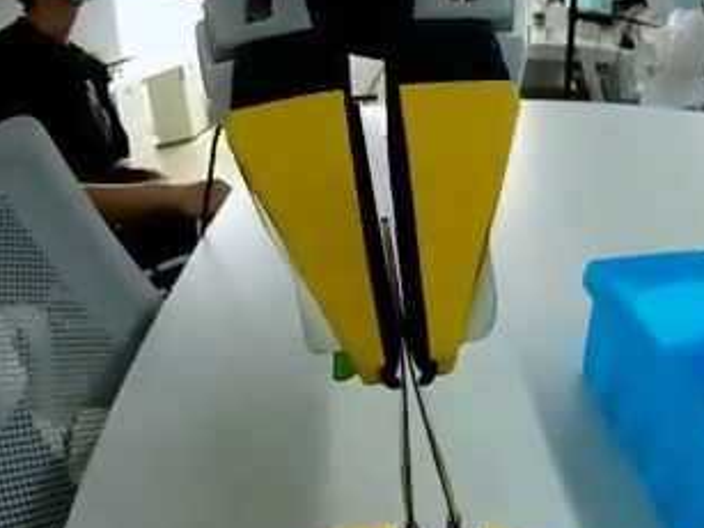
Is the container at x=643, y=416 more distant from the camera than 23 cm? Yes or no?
No.
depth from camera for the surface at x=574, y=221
33.3 cm.
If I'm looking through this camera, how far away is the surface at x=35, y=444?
19.6 cm.
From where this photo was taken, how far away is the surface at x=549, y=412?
18.3 cm.
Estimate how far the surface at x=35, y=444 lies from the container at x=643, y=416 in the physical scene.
27.3 cm.
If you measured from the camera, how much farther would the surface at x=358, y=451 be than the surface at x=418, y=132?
9.7 cm.
